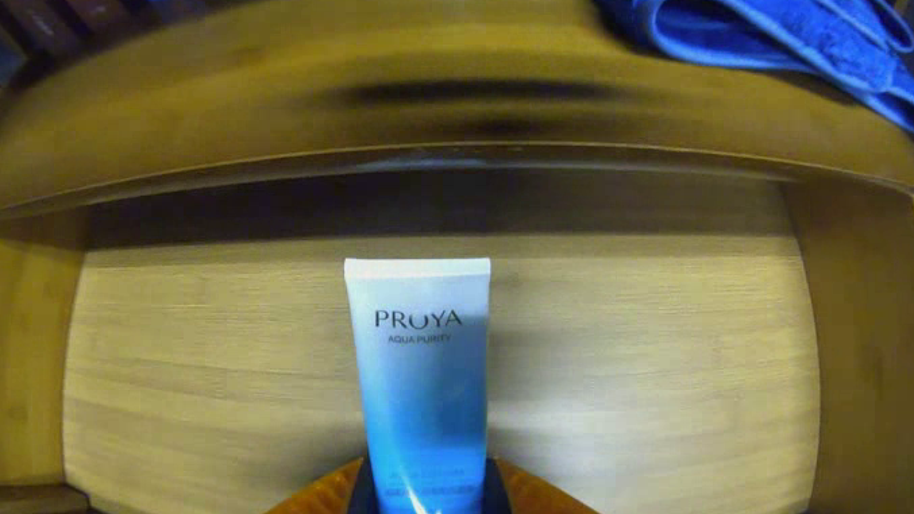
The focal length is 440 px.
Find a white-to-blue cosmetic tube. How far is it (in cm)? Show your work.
Location: (421, 393)
Endpoints: (365, 426), (486, 426)
Apparent size = 486 - 365 = 121 px
Real size ≈ 3.3 cm
Depth = focal length · real size / apparent size = 440 · 3.3 / 121 = 12.0 cm
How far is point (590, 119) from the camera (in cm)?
13.1
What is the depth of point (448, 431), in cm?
11.2
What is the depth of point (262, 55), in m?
0.169
